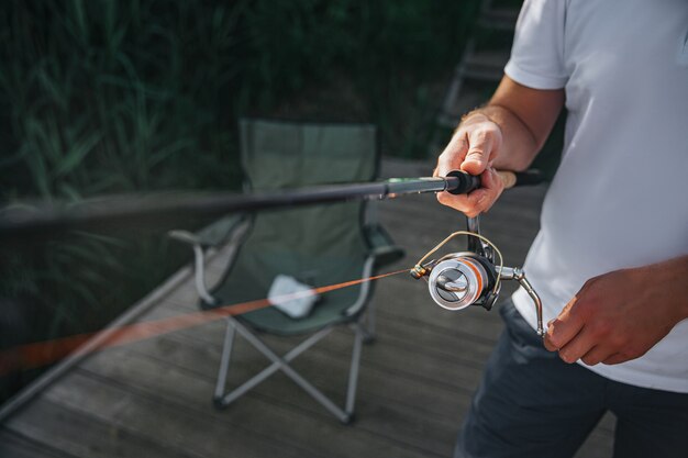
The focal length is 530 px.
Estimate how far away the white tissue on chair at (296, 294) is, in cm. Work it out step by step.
Endpoints: (271, 284), (312, 308)
Physical size ≈ 21.0 cm
Size in pixels = sqrt((312 - 271)^2 + (308 - 284)^2) = 48 px
Distance = focal length * physical size / size in pixels = 530 * 21.0 / 48 = 231.9 cm
